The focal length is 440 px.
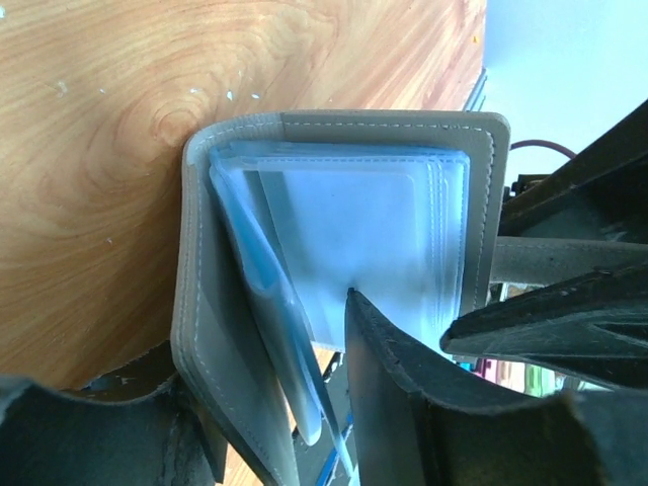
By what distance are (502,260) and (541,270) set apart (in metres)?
0.012

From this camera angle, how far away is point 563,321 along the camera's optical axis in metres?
0.113

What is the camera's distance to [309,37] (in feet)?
0.568

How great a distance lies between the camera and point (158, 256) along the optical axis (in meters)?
0.118

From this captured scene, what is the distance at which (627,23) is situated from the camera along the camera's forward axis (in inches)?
22.02

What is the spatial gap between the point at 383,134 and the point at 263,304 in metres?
0.058

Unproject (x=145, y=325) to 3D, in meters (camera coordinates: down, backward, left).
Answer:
(0.023, -0.117, 0.049)

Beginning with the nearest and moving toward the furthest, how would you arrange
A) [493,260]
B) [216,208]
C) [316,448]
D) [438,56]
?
[216,208]
[493,260]
[316,448]
[438,56]

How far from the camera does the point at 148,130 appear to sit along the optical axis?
0.355 feet

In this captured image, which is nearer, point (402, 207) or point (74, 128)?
point (74, 128)

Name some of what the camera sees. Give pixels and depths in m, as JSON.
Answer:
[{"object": "grey cover", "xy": [388, 128], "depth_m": 0.124}]

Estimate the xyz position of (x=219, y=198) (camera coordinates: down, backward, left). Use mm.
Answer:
(-11, -111, 27)

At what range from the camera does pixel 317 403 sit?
0.462 ft

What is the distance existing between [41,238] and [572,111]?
0.719 m

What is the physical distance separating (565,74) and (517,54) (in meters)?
0.069

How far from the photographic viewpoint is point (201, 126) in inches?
4.95

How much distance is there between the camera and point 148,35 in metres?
0.104

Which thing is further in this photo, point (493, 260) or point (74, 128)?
point (493, 260)
